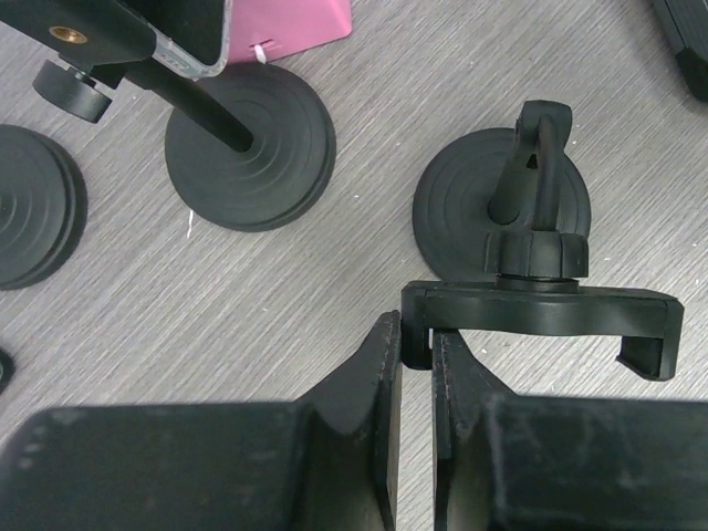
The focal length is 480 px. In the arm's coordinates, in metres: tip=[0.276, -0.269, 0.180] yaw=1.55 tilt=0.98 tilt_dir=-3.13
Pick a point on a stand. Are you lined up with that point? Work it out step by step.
Stand: at (20, 193)
Going straight down, the gripper lands at: (427, 321)
Error right in the image ≈ -0.266 m
Error up in the image ≈ 0.082 m
Image right, in the arm's axes = (cos(yaw), sin(yaw)) = (cos(1.55), sin(1.55)) = (0.021, 1.000)
Image up, in the arm's axes = (-sin(yaw), cos(yaw)) = (-1.000, 0.021)
Move = error right · image right + error up · image up = -0.266 · (0.021, 1.000) + 0.082 · (-1.000, 0.021) = (-0.088, -0.264) m
Goal = tip + move = (0.276, -0.269) + (-0.088, -0.264) = (0.188, -0.533) m
Length of the move = √((-0.088)² + (-0.264)²) = 0.278 m
Lined up (within 0.02 m)? 0.278 ≥ 0.02, so no
